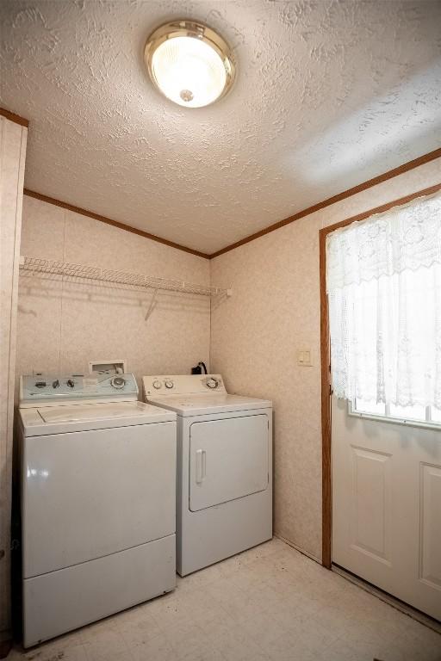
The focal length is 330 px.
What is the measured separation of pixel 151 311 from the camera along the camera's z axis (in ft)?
9.43

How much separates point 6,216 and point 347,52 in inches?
64.1

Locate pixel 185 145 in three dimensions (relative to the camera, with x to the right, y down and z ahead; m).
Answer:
(-0.18, -0.97, 1.69)

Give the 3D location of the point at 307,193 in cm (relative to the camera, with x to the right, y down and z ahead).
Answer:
(56, -89, 210)

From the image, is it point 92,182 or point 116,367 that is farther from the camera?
point 116,367

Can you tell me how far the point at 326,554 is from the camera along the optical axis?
2043 millimetres

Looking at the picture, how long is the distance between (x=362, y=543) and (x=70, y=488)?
165 cm

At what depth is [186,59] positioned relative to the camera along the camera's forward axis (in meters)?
1.19

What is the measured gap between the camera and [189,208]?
2395 millimetres

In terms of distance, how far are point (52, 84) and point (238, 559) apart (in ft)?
9.12

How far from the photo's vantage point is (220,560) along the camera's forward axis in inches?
83.0

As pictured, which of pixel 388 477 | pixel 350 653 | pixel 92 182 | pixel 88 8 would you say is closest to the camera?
pixel 88 8

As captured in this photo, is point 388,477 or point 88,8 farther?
point 388,477

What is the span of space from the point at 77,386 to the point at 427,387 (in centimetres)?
204

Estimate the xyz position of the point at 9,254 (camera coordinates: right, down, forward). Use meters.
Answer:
(-1.04, -0.38, 1.60)

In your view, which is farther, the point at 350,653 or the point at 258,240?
the point at 258,240

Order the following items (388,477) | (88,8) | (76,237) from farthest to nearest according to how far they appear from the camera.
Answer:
(76,237) → (388,477) → (88,8)

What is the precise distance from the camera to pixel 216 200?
2.27 metres

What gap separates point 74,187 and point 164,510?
2124 mm

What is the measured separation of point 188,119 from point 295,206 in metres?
1.02

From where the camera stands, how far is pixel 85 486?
1.59 meters

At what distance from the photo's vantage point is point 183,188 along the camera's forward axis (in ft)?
6.98

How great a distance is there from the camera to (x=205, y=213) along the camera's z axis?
96.4 inches
